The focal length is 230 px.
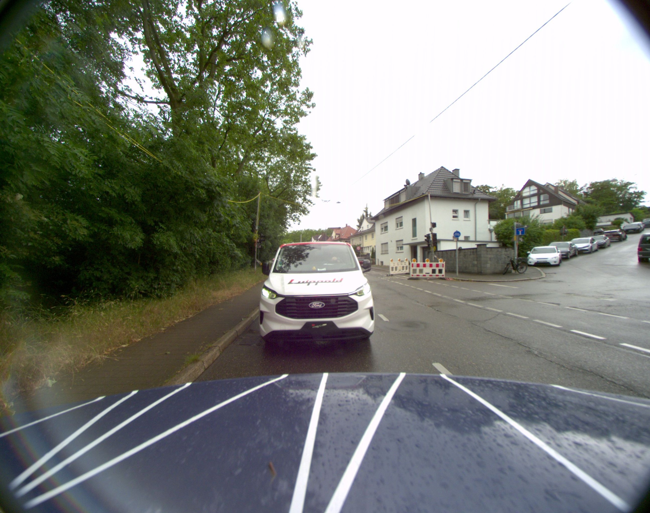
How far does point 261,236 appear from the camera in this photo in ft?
51.8

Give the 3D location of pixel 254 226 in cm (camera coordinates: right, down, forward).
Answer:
(-489, -223, 1565)

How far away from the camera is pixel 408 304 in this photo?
8.00m

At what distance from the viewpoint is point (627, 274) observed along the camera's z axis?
1246 cm

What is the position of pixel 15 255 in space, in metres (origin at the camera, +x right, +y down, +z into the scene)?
(-4.47, -0.05, 3.28)

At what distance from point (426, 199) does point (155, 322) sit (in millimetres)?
24850

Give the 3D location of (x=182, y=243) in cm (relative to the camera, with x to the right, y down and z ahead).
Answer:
(-355, -39, 563)

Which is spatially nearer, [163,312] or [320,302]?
[320,302]

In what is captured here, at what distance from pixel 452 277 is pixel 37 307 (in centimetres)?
1767

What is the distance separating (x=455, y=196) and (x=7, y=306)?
28.2 m

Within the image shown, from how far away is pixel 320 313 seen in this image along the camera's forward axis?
3339 mm

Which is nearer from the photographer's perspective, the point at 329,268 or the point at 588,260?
the point at 329,268

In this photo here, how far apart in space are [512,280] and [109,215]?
16.8 metres

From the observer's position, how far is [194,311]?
19.9 ft

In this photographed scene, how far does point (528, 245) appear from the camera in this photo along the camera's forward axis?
20570mm

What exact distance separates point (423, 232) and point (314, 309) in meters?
23.7

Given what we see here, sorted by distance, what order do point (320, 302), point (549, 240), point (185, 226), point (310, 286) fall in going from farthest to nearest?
point (549, 240), point (185, 226), point (310, 286), point (320, 302)

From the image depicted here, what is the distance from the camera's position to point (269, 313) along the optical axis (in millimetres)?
3418

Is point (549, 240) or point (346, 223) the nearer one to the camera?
point (549, 240)

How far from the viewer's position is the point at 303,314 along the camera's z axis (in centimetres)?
327

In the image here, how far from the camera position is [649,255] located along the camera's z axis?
1555 cm

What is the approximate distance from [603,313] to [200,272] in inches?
519

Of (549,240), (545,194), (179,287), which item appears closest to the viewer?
(179,287)
